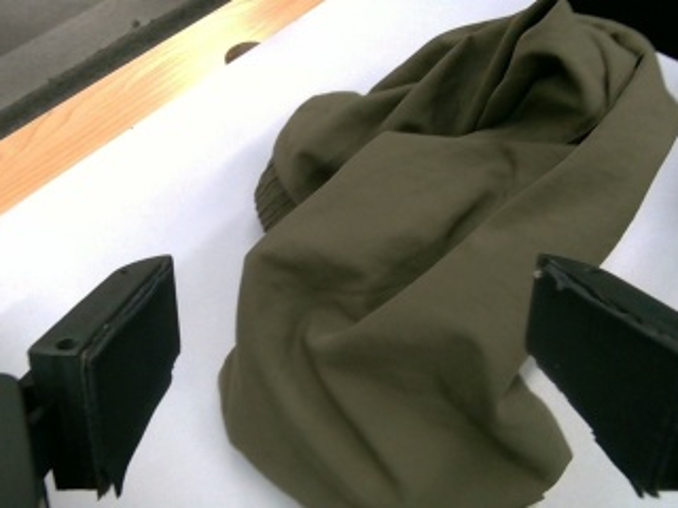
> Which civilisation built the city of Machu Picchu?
Machu Picchu was built by the Inca civilisation.
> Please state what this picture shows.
The picture shows a rumpled olive green piece of fabric lying on a white surface between two black gripper fingers.
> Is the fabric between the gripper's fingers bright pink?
No, it is olive green.
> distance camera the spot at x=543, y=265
around 9.4 cm
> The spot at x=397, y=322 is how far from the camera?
around 17.7 cm
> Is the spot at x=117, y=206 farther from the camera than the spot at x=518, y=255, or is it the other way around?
the spot at x=117, y=206
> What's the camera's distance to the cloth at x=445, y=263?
around 17.2 cm
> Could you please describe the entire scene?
A crumpled olive green piece of fabric lies on a white surface, with a black gripper finger on either side of it. A light wooden edge runs diagonally across the upper left, with a dark grey area beyond it.
